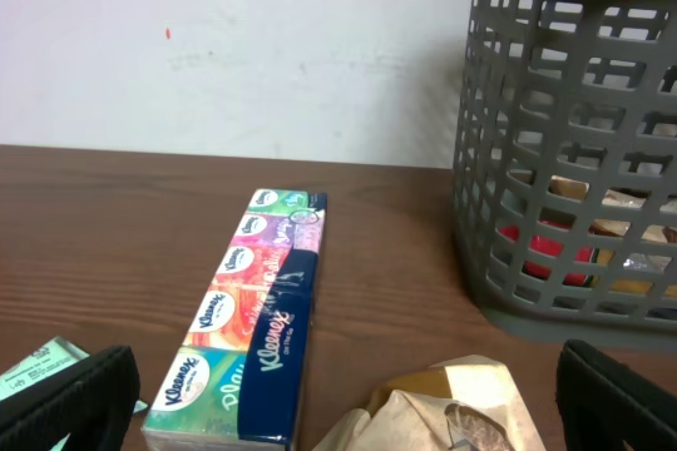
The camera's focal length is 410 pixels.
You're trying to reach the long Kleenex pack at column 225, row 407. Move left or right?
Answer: left
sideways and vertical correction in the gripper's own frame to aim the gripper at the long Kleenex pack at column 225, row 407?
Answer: left 0.05 m, down 0.10 m
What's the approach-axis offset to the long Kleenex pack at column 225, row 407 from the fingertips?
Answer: 0.07 m
